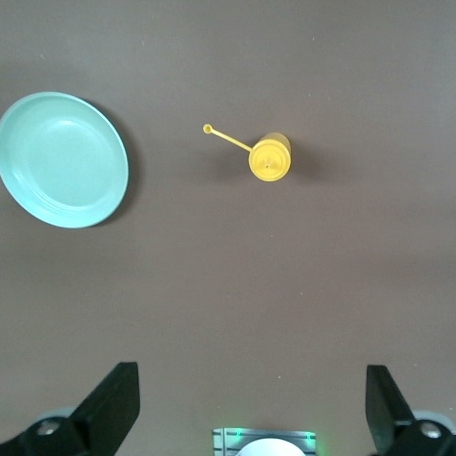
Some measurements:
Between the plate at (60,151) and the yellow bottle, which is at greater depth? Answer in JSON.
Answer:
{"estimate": "plate"}
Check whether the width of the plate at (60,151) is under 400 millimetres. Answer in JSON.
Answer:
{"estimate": true}
